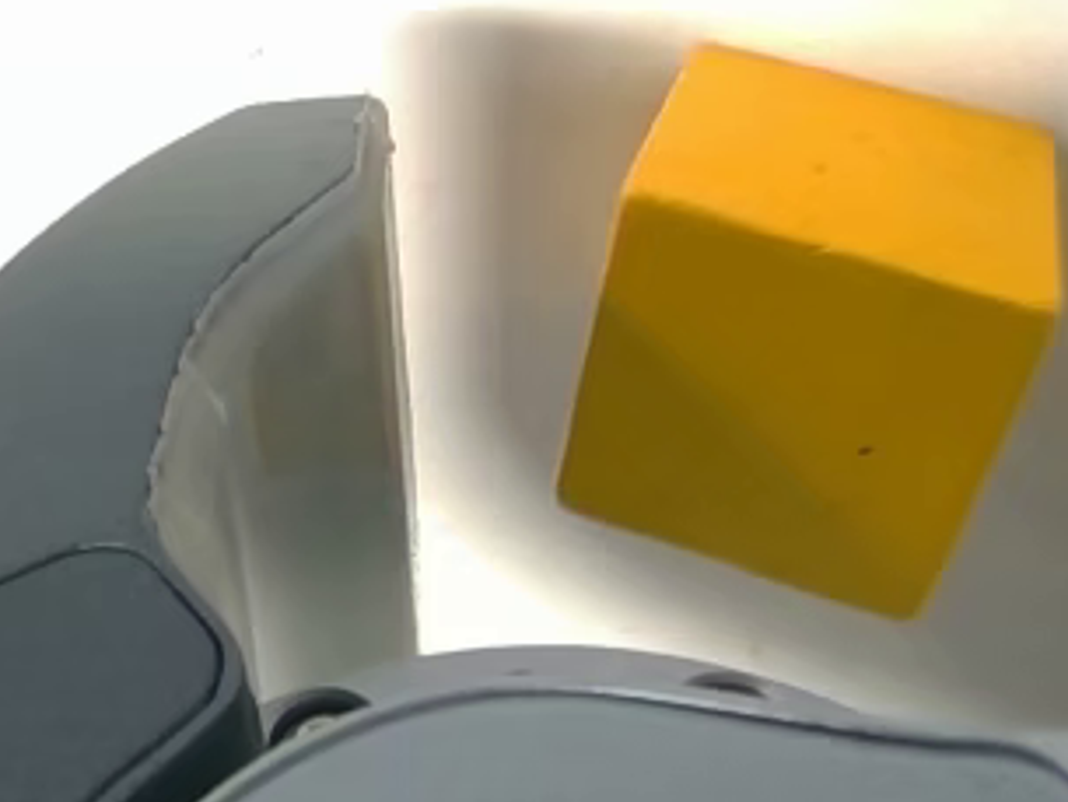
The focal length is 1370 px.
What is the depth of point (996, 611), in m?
0.18
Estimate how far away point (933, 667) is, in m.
0.19
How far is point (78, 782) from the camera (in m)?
0.07
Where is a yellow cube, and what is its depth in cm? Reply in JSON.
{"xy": [824, 316], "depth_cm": 12.7}
